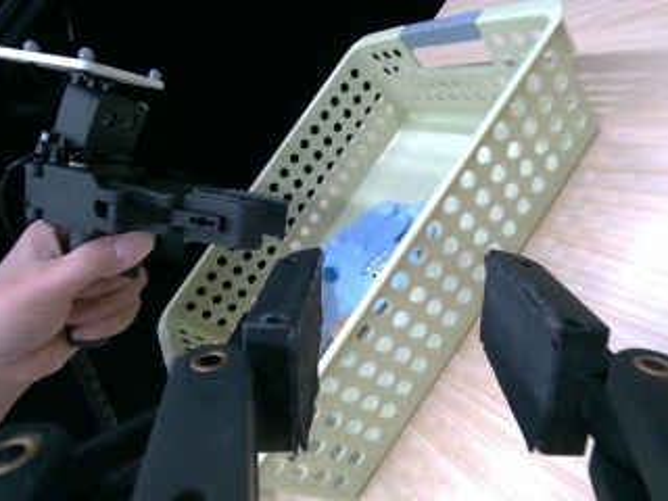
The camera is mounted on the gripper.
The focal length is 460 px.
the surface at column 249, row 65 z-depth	89 cm
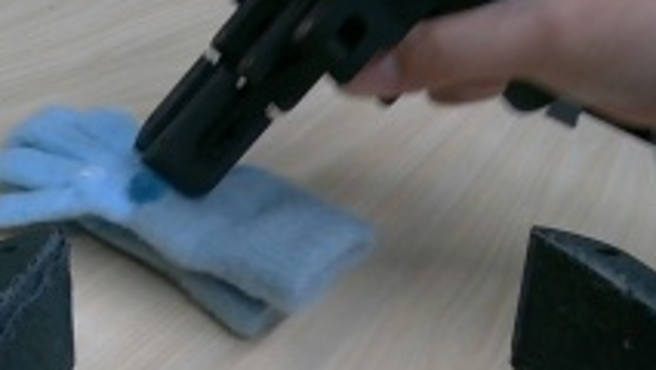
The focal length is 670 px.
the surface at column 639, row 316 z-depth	8 cm
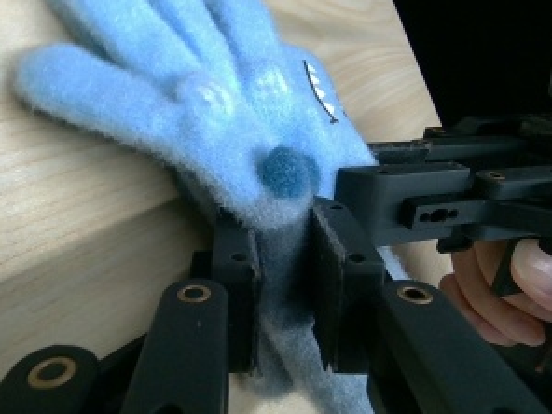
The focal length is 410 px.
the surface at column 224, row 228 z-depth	8 cm
